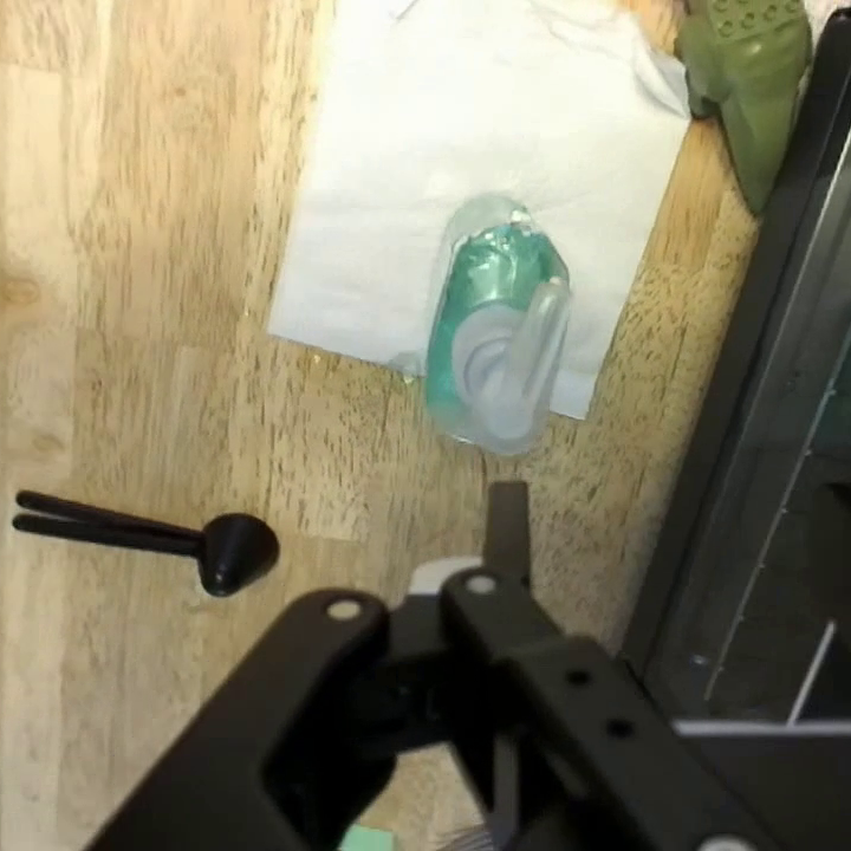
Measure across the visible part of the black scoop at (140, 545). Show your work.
Real size: about 10.8 cm
Edges: (35, 535), (276, 560)
Size in pixels = sqrt((276 - 35)^2 + (560 - 535)^2) = 242 px
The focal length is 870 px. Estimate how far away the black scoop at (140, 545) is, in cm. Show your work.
Depth = focal length * real size / size in pixels = 870 * 10.8 / 242 = 38.8 cm
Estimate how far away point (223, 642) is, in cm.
42.6
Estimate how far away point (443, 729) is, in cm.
12.0
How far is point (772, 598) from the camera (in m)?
0.339
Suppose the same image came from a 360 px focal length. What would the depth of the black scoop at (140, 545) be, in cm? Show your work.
Depth = focal length * real size / size in pixels = 360 * 10.8 / 242 = 16.1 cm
